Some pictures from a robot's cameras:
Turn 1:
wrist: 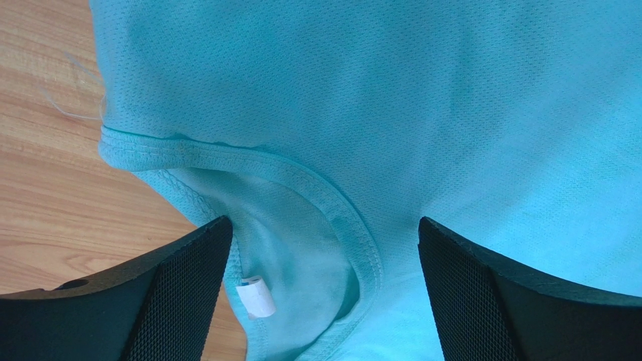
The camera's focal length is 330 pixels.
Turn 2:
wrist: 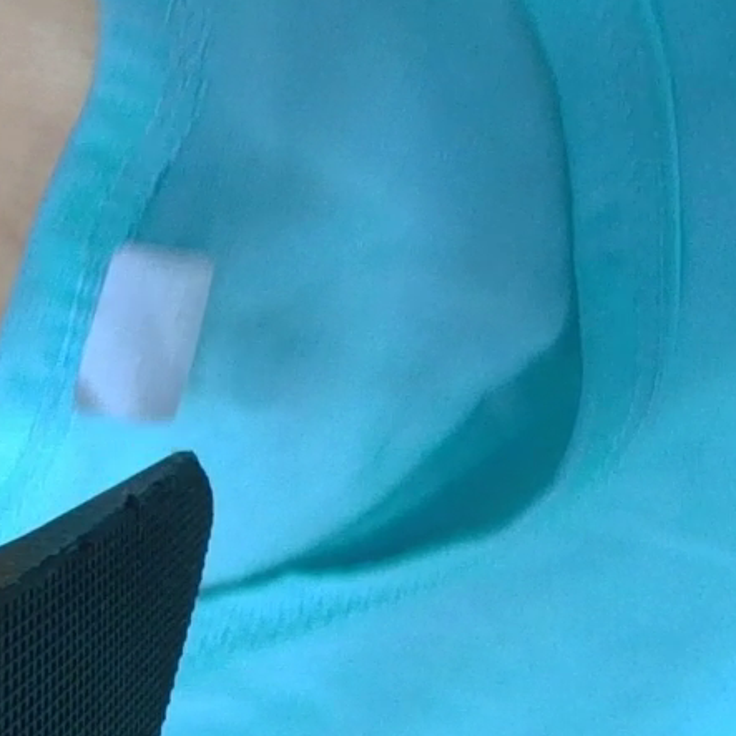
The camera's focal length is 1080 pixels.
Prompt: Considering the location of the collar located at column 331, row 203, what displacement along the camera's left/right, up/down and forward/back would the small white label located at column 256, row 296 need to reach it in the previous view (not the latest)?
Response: 3.9 centimetres right / 5.0 centimetres up / 2.3 centimetres back.

